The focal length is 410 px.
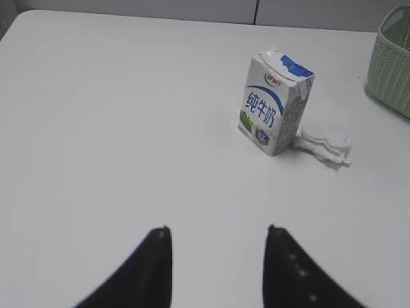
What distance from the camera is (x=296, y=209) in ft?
1.44

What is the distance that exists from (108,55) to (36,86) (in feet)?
0.38

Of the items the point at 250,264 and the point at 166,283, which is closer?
the point at 166,283

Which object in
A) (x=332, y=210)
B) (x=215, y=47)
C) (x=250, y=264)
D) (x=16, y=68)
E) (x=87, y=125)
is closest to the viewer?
(x=250, y=264)

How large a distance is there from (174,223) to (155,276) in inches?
12.81

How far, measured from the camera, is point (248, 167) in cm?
47.4

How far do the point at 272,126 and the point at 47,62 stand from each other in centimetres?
34.0

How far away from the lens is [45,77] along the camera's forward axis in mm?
563

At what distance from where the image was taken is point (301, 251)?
0.10 m

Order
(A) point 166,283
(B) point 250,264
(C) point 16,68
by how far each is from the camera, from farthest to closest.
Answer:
(C) point 16,68 → (B) point 250,264 → (A) point 166,283

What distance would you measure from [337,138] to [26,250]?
0.36m

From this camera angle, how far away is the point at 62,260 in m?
0.38

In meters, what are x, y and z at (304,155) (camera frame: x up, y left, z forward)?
(-0.002, -0.121, 0.496)

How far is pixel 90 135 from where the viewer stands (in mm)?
493

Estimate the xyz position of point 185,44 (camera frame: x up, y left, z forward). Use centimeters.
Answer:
(17.4, 3.0, 64.8)

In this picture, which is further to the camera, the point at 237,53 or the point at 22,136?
the point at 237,53

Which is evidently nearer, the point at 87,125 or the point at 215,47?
the point at 87,125

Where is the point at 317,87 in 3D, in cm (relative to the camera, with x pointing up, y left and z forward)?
(9.8, -16.4, 59.5)

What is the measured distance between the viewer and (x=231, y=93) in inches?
22.45

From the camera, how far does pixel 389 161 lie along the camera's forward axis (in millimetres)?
499

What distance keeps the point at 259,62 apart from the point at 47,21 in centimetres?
39.9

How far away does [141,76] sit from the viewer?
58.2cm

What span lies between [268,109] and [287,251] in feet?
1.19
